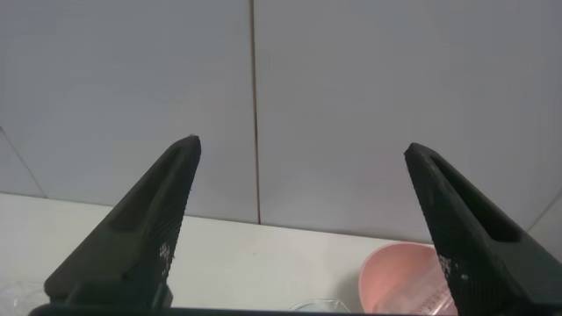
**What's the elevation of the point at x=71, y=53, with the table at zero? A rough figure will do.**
Roughly 271 mm

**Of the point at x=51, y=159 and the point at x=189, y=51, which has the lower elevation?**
The point at x=51, y=159

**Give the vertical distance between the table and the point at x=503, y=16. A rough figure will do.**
Roughly 330 mm

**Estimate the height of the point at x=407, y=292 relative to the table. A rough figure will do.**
Roughly 23 mm

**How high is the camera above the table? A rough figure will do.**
Roughly 377 mm

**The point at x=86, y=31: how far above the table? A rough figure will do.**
Roughly 297 mm

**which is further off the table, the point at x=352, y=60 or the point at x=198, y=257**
The point at x=352, y=60

